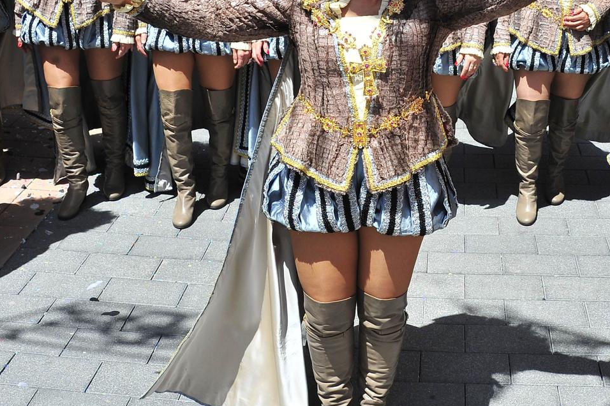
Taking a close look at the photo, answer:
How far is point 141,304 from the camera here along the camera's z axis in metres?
4.90

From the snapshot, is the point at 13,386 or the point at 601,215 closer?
the point at 13,386

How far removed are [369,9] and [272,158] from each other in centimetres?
62

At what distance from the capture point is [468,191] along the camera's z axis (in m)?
6.23

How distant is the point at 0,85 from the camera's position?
21.4ft

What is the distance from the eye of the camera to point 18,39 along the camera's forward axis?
604cm

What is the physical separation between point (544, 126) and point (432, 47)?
2711 mm

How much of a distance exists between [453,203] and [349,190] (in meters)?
0.40

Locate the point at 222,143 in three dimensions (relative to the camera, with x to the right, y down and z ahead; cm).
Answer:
(-46, -34, 591)

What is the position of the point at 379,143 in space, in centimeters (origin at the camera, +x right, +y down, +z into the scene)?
(24, -19, 336)

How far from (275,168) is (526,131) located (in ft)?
8.71

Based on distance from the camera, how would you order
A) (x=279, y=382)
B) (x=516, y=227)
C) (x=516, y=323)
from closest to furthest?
(x=279, y=382), (x=516, y=323), (x=516, y=227)

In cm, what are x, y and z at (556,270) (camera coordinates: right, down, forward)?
(125, 34, 518)

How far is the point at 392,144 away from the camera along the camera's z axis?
3.37m

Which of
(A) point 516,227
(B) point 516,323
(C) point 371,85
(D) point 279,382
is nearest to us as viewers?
(C) point 371,85

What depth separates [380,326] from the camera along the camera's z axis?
12.0ft

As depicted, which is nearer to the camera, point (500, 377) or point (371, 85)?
point (371, 85)

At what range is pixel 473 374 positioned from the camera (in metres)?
4.31

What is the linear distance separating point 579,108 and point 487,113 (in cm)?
62

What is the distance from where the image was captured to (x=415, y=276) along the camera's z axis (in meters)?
5.10

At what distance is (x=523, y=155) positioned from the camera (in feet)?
19.0

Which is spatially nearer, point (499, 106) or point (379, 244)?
point (379, 244)

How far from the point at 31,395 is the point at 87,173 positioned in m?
1.99
